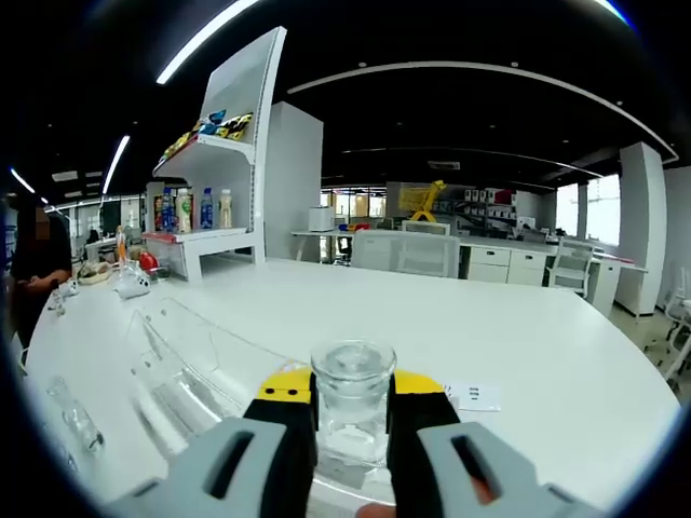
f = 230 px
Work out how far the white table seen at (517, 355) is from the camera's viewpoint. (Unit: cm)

30.1 cm

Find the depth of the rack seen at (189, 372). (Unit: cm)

12.3 cm

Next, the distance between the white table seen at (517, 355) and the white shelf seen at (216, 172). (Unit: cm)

130.0 cm

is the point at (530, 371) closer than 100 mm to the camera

no

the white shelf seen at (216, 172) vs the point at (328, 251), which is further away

the point at (328, 251)

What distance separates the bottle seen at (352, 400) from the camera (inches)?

3.3 in

